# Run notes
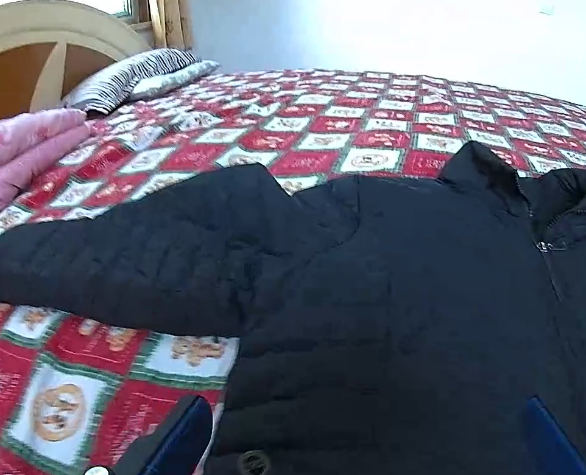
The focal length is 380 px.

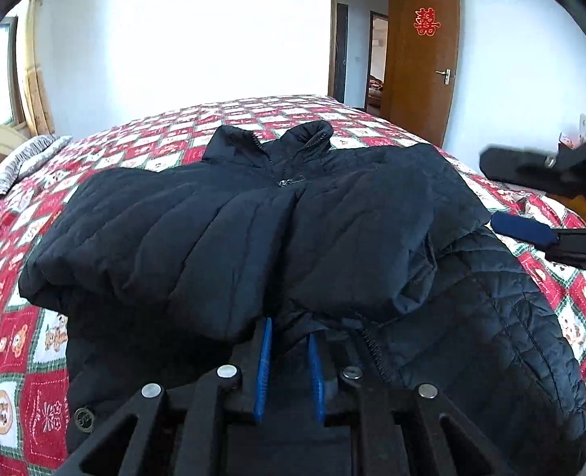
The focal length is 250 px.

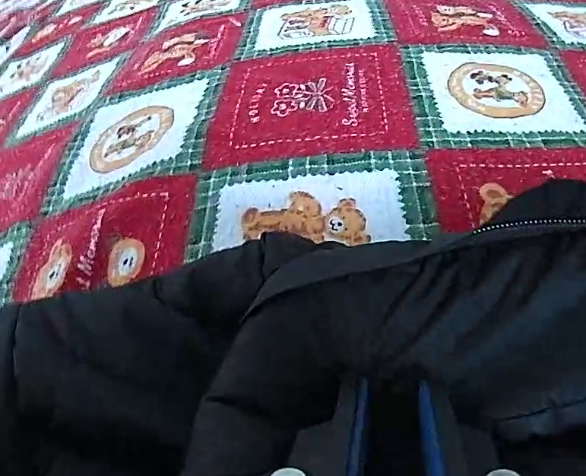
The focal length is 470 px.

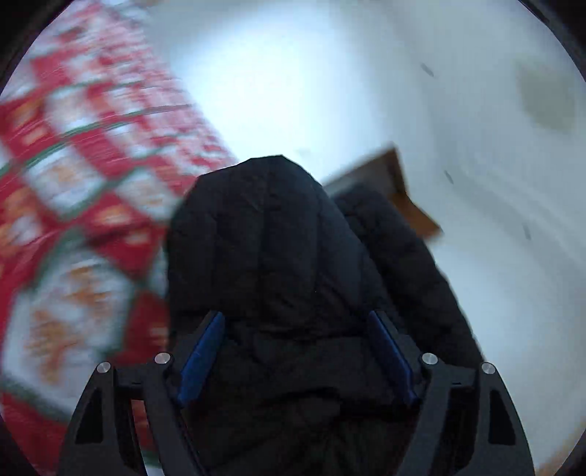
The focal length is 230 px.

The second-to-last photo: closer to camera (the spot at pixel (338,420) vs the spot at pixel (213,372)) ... The spot at pixel (338,420).
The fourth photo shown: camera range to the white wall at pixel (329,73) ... 1.551m.
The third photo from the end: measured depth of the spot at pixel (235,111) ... 0.847m.
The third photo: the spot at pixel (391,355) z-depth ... 0.106m.
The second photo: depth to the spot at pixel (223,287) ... 0.118m.
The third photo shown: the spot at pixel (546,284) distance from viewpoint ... 0.099m.
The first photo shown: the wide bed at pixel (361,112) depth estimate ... 0.756m.
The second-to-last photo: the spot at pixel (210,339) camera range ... 0.126m.
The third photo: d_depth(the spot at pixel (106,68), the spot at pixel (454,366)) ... 0.217m.
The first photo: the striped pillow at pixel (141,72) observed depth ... 1.213m.
